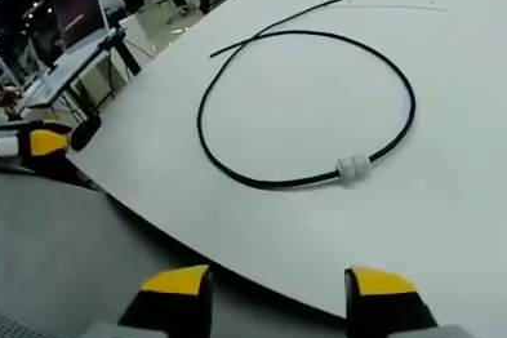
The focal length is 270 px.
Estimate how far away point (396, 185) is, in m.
0.243
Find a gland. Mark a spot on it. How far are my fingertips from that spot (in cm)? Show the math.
Where the fingertips would meet: at (289, 274), depth ~ 12.5 cm
Gland: at (354, 169), depth ~ 26.6 cm
Ahead = object depth - fingertip depth = 26.6 - 12.5 = 14.1 cm
Right of the fingertips ~ 6.9 cm
Down from the fingertips ~ -4.3 cm
Distance = sqrt(ahead**2 + right**2 + down**2) = sqrt(14.1**2 + 6.9**2 + (-4.3)**2) = 16.3 cm
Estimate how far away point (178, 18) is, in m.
4.308
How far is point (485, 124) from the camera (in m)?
0.248
